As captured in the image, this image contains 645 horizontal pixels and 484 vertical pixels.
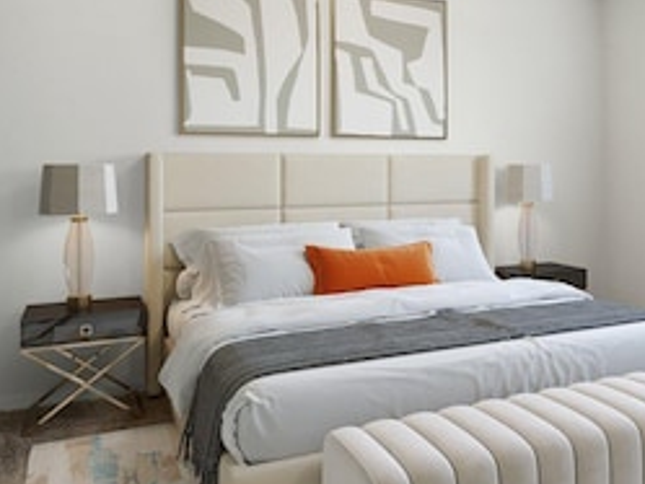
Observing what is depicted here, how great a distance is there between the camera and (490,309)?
9.80 ft

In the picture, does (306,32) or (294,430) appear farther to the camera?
(306,32)

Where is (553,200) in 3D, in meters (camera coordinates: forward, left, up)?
(4.84, -1.75, 0.31)

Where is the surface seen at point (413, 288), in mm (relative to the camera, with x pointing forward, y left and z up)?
(3403, -478, -226)

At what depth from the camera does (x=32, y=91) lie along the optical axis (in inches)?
152

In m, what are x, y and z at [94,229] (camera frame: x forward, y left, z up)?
(4.02, 1.17, 0.10)

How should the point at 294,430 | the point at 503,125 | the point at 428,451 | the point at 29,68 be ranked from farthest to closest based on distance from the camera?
the point at 503,125, the point at 29,68, the point at 294,430, the point at 428,451

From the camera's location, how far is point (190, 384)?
9.04ft

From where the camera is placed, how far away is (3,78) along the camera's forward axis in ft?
12.6

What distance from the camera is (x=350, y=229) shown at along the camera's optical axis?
3.99 metres

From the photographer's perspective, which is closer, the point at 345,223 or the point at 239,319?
the point at 239,319

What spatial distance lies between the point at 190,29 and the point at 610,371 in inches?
115

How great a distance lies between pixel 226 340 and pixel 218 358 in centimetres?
13

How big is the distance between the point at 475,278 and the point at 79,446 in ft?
6.71

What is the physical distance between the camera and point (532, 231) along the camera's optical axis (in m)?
4.55

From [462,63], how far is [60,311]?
283 cm

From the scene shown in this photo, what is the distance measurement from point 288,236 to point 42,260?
129 centimetres

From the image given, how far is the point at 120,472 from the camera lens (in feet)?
10.1

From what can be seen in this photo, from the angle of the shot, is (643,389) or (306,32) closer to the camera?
(643,389)

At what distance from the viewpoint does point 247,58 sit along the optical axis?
13.4 feet

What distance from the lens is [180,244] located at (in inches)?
156

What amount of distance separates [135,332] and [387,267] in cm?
123

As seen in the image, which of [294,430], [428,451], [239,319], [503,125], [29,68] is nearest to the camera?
[428,451]
